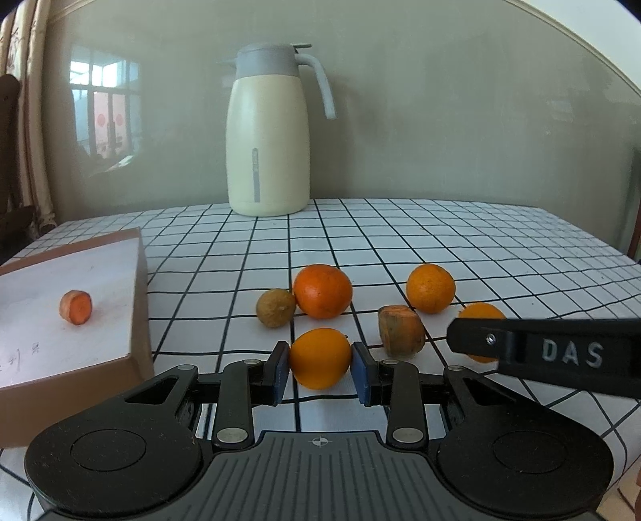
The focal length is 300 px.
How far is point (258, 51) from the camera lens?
33.5cm

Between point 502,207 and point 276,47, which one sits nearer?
point 276,47

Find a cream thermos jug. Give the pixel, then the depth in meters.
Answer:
(267,136), 0.387 meters

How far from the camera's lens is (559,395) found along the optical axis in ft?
0.446

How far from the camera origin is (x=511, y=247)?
0.353 meters

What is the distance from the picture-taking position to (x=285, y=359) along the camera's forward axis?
0.408 feet

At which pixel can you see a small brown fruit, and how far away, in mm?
(275,307), 199 mm

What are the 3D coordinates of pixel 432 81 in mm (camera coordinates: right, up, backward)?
(223, 392, -481)

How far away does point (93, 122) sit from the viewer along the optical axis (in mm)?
435

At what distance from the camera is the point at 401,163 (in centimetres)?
55.4

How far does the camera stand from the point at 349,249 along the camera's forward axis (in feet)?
1.101

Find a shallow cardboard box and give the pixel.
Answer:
[136,321]

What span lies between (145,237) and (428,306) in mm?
378

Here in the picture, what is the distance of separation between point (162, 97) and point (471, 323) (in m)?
0.616

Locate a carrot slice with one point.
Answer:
(76, 307)

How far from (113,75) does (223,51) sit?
9.64 inches

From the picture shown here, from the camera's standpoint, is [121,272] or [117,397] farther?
[121,272]

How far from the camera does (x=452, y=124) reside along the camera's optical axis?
52.3cm

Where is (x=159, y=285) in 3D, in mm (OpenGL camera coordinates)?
(-155, -8, -258)

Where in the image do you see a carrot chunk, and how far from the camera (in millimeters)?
(402, 331), 164 millimeters

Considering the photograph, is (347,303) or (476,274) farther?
(476,274)

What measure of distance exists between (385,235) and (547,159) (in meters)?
0.583
